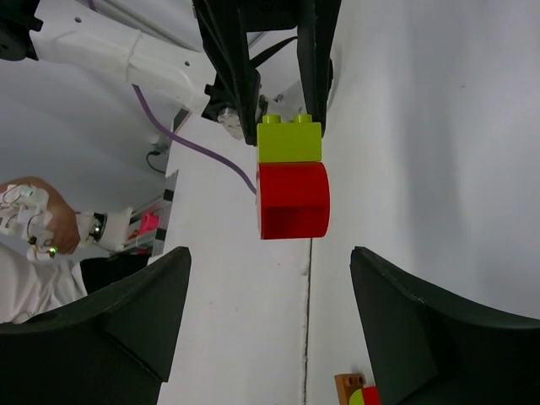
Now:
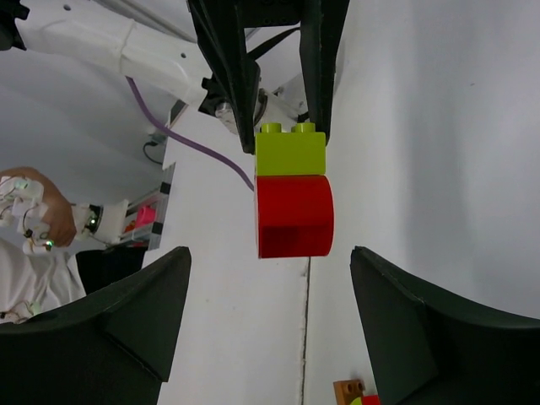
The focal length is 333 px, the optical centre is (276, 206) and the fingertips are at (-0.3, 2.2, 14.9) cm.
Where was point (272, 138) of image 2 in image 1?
[273, 128]
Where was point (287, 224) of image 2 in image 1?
[285, 207]
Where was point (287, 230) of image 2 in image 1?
[285, 212]
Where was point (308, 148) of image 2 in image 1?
[305, 137]
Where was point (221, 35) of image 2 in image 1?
[226, 35]
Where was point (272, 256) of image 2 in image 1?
[274, 238]
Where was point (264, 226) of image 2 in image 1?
[266, 207]
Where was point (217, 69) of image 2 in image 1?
[221, 68]
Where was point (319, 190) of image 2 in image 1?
[316, 174]
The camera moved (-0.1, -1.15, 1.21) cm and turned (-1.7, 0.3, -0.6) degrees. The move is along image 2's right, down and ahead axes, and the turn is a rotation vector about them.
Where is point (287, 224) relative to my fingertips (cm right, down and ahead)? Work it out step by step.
Same point in image 1: (285, 207)
Lens distortion: small
Corrected for the turn = (285, 207) rotated by (1.7, -0.3, 0.6) degrees = (283, 197)
Shift in y = 197 − 224 = -27 px
Pixels from centre = 197 − 206 = -9 px
Depth = (focal length × move down − pixels from centre × move ahead) ÷ shift = (333 × (-1.15) − (-9) × 1.21) ÷ (-27) = (-382.95 − (-10.89)) ÷ (-27) = -372.06 ÷ (-27) = 13.8 cm
Right of the camera = (x − centre x) × depth ÷ focal length = (287 − 276) × 13.8 ÷ 333 = 0.5 cm
Down from the camera = (y − centre y) × depth ÷ focal length = (224 − 206) × 13.8 ÷ 333 = 0.7 cm
From the fingertips = (right, down, depth) − fingertips = (0.5, 0.7, 13.8) − (-0.3, 2.2, 14.9) = (0.8, -1.5, -1.1) cm
Between the fingers? maybe
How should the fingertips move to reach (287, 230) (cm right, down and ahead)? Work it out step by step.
Same point in image 1: (285, 212)
Lens distortion: small
Corrected for the turn = (285, 212) rotated by (1.7, -0.3, 0.6) degrees = (283, 202)
Shift in y = 202 − 230 = -28 px
Pixels from centre = 202 − 206 = -4 px
Depth = (focal length × move down − pixels from centre × move ahead) ÷ shift = (333 × (-1.15) − (-4) × 1.21) ÷ (-28) = (-382.95 − (-4.84)) ÷ (-28) = -378.11 ÷ (-28) = 13.5 cm
Right of the camera = (x − centre x) × depth ÷ focal length = (287 − 276) × 13.5 ÷ 333 = 0.4 cm
Down from the camera = (y − centre y) × depth ÷ focal length = (230 − 206) × 13.5 ÷ 333 = 1.0 cm
From the fingertips = (right, down, depth) − fingertips = (0.4, 1.0, 13.5) − (-0.3, 2.2, 14.9) = (0.7, -1.2, -1.4) cm
Between the fingers? no
